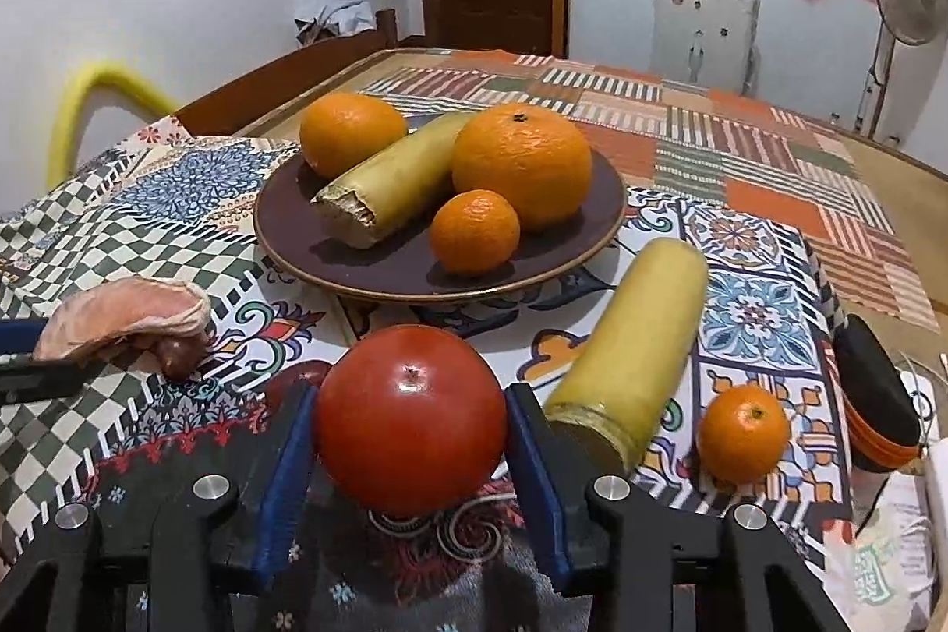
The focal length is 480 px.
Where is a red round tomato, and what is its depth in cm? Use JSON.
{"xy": [412, 419], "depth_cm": 9.8}
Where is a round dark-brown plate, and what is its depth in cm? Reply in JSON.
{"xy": [341, 262], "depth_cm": 22.0}
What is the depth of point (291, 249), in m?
0.22
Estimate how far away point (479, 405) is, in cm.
10.2
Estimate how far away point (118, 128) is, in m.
1.22
